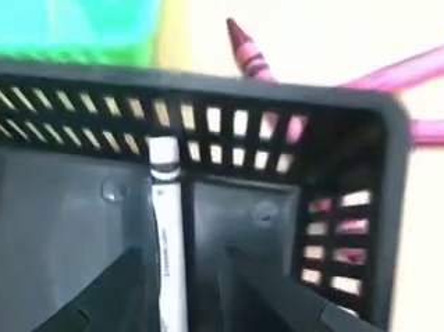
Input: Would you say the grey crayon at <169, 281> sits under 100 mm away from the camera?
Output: Nope
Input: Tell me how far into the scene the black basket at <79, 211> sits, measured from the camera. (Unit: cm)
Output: 15.6 cm
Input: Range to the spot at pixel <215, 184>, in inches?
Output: 6.1 in
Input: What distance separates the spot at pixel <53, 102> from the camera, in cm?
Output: 12.5 cm
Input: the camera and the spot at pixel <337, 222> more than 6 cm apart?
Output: Yep
